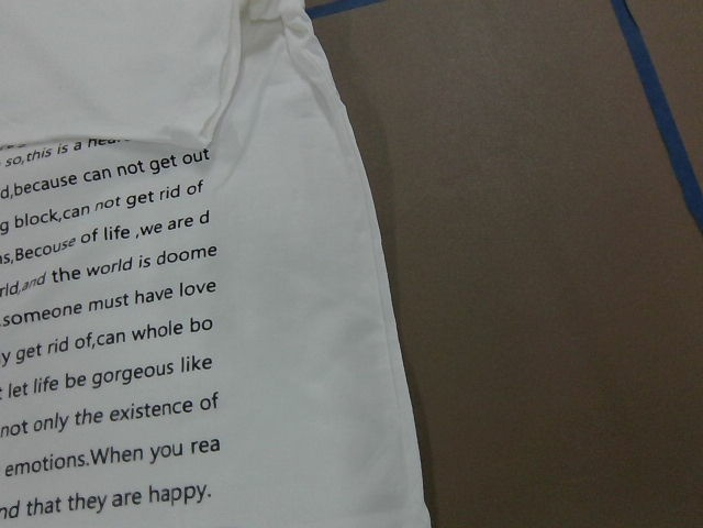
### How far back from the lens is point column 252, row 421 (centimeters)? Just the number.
27.4

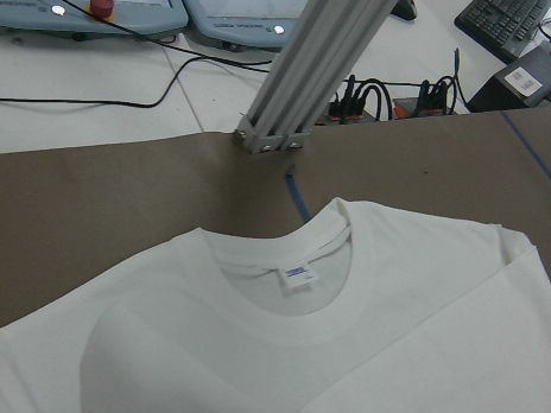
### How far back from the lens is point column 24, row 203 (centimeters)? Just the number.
38.6

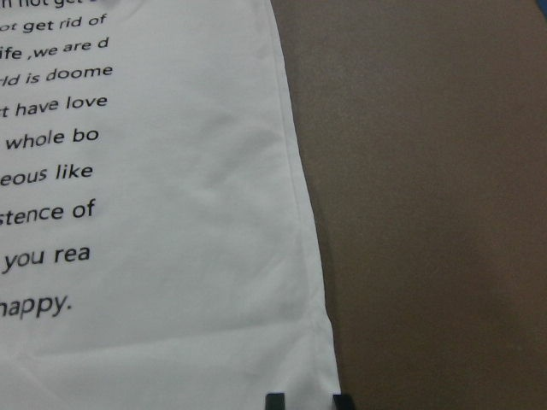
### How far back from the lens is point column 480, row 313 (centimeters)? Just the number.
16.9

